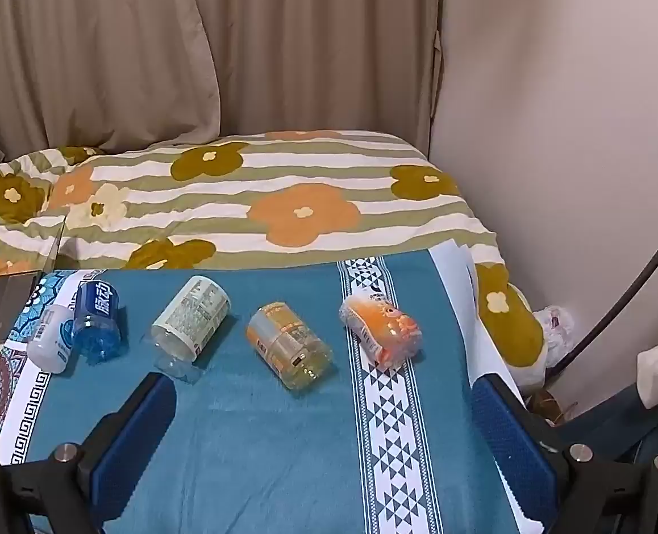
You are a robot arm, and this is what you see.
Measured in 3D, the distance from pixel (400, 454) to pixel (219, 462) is 18.0 centimeters.
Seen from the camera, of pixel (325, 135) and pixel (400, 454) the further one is pixel (325, 135).
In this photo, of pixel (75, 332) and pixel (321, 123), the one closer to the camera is pixel (75, 332).
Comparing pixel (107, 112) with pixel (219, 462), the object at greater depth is pixel (107, 112).
